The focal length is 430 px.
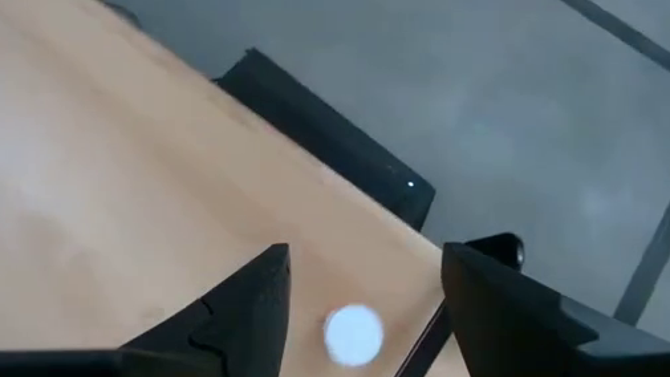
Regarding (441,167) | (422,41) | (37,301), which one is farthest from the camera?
(422,41)

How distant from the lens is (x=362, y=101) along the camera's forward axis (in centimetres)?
130.4

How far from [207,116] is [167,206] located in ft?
0.207

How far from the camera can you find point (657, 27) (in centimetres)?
153.6

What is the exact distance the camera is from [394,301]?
26.2cm

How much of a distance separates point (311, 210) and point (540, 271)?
1180mm

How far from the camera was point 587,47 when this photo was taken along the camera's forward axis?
56.84 inches

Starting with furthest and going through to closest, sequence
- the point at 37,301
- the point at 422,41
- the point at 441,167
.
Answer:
1. the point at 422,41
2. the point at 441,167
3. the point at 37,301

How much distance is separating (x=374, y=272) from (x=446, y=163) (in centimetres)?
108.1

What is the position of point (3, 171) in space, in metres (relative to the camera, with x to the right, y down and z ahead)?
(-0.202, -0.010, 0.258)

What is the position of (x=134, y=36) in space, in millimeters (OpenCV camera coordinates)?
(-135, -102, 286)

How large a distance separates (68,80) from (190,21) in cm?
107.9

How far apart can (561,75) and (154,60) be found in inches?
56.85

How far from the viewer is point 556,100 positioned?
54.36 inches

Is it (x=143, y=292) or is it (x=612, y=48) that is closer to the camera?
(x=143, y=292)

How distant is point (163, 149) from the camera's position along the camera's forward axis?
0.270 meters

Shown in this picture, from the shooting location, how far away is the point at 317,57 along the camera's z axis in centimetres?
132.2

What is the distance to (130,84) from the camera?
0.910ft

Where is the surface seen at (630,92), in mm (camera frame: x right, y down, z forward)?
(984, -320, 1422)

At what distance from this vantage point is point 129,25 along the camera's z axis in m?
0.289

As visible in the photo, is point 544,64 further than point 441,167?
Yes

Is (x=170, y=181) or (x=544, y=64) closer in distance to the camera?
(x=170, y=181)

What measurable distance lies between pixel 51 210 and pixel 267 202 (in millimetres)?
129
